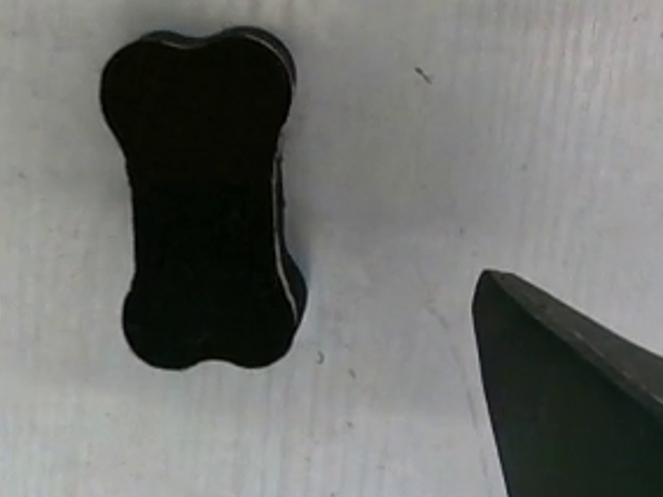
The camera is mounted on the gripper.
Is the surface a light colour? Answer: Yes, the surface is a pale greyish white.
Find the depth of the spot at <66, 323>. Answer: About 21.7cm
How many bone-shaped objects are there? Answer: There is one bone-shaped object.
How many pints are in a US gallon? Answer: There are eight US pints in a US gallon.
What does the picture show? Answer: A black bone-shaped object lies on a pale surface, with a dark gripper finger reaching in from the lower right.
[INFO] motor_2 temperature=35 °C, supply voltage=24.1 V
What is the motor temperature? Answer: The log gives the motor temperature as 35 °C.
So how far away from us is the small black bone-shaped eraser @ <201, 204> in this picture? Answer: About 18.6cm
